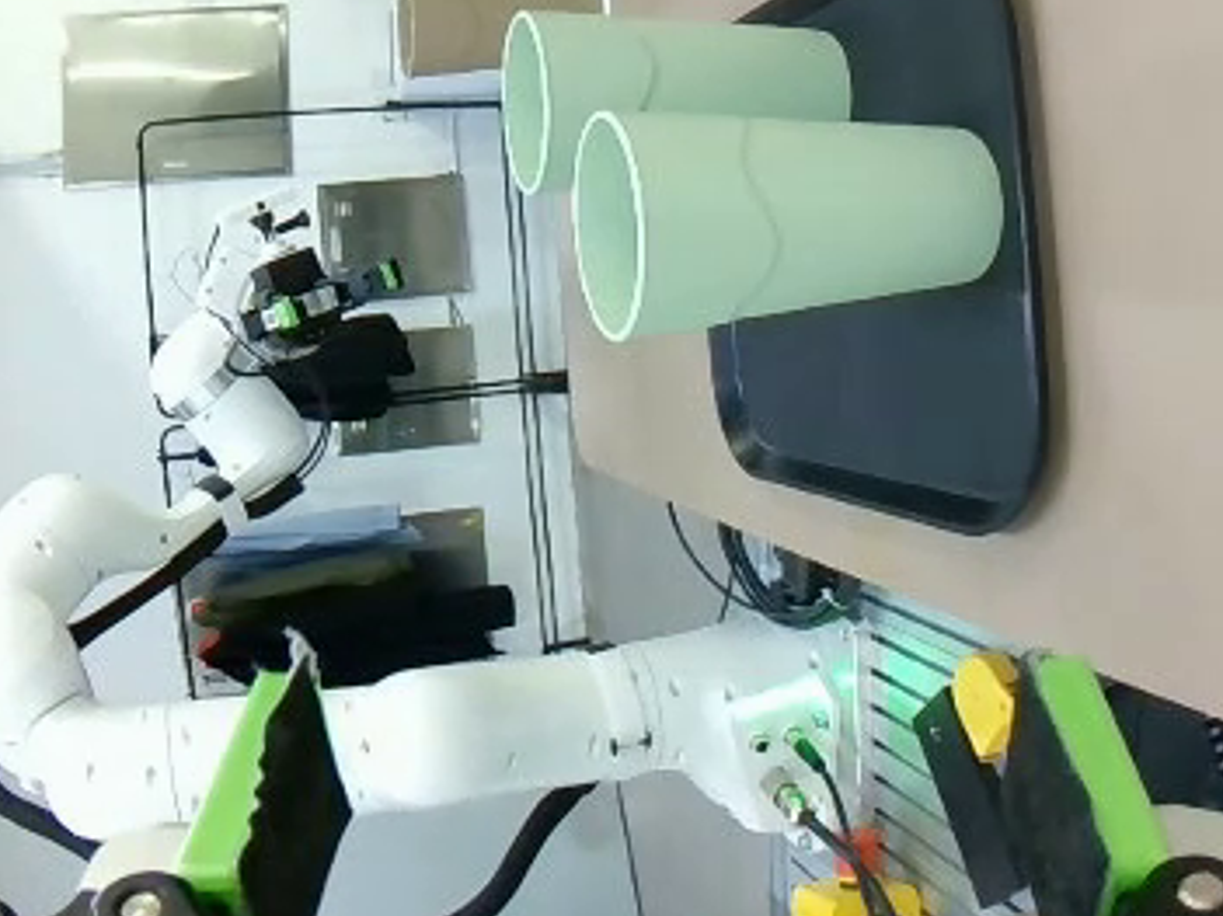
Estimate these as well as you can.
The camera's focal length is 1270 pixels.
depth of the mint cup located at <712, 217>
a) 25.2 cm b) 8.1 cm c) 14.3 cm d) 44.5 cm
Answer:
d
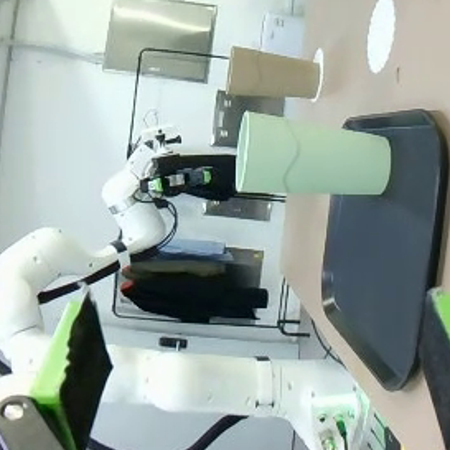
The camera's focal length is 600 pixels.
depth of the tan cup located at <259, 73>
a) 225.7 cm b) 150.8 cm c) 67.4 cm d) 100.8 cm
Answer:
d
